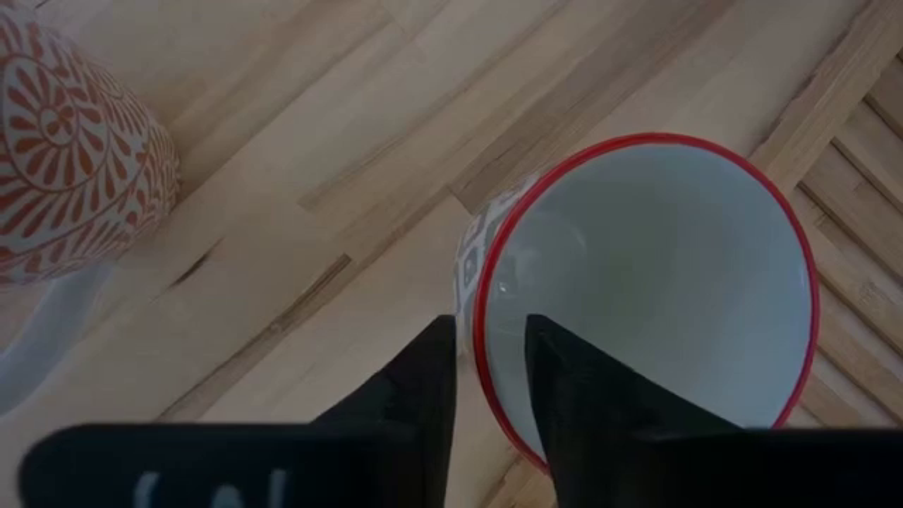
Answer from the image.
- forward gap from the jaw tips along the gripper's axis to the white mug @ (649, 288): 4 centimeters
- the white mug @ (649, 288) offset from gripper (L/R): right 5 centimeters
